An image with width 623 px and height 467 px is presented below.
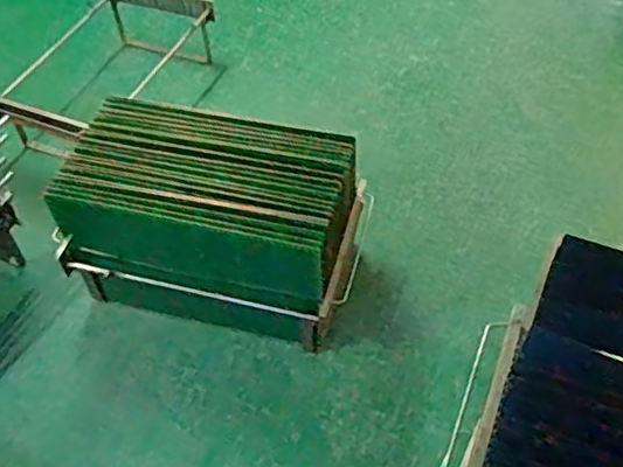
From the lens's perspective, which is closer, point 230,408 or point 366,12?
point 230,408

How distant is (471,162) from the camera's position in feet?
7.283

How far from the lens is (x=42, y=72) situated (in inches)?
94.77

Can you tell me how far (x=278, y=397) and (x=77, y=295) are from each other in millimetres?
641

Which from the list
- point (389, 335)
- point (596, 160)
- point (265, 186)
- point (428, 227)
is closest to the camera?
point (265, 186)

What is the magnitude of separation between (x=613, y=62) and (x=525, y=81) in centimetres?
35.3

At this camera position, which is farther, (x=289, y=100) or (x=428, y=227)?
(x=289, y=100)

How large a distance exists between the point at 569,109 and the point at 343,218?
46.64 inches

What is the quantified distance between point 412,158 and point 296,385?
0.858m

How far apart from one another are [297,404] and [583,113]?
1.439 meters

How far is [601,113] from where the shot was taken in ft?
7.884

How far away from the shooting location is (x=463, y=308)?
1840 millimetres

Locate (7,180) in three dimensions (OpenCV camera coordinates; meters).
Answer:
(-0.800, -0.140, 1.813)

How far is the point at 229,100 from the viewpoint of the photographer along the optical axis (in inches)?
97.16

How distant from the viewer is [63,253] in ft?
5.601

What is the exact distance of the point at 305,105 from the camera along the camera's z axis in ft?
7.812

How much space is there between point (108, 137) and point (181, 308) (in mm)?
501

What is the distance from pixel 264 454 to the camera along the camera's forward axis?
1.623m

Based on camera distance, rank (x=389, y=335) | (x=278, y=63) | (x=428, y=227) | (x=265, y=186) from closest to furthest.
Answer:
(x=265, y=186) → (x=389, y=335) → (x=428, y=227) → (x=278, y=63)

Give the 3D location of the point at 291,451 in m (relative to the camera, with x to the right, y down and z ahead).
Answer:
(-0.046, 0.505, 1.623)

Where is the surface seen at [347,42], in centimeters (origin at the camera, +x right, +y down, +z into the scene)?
(13.4, -70.9, 260.6)

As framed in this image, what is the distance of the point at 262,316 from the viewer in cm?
182.6

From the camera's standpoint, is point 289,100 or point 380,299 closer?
point 380,299
